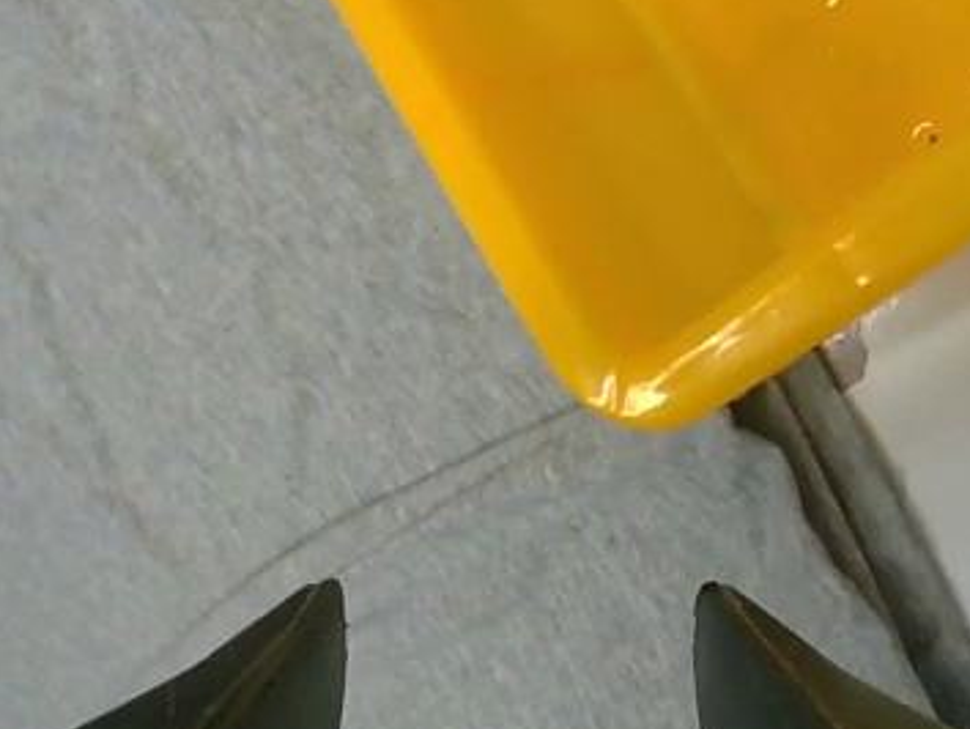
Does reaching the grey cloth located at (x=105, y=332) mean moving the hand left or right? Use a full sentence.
To grasp the grey cloth located at (x=105, y=332), the jaws have to slide left.
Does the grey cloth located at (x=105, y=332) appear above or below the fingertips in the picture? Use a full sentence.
In the picture, the grey cloth located at (x=105, y=332) is above the fingertips.
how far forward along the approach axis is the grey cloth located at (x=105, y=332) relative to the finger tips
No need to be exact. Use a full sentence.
Along the gripper's pointing direction, the grey cloth located at (x=105, y=332) lies ahead of the fingertips by 19 centimeters.
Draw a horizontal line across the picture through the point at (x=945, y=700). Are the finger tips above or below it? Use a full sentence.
The finger tips appear above the point at (x=945, y=700) in the picture.
